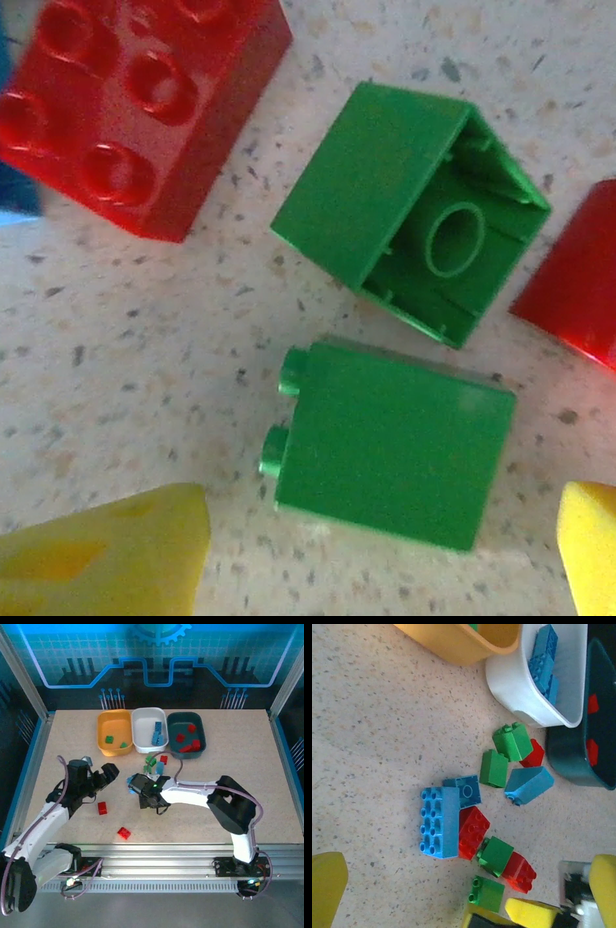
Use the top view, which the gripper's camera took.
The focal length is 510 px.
[request] Please tell me the depth of the green brick at pixel (x=392, y=445) as seen from the camera.
A. 6.4cm B. 9.3cm
[reply] B
[request] Quick one: lateral offset from the jaws to the green brick at pixel (x=392, y=445) in cm?
[reply] Right: 0.2cm.
[request] In image space from the wrist cam, does the gripper go up or down toward the green brick at pixel (x=392, y=445)?
A. up B. down
[reply] A
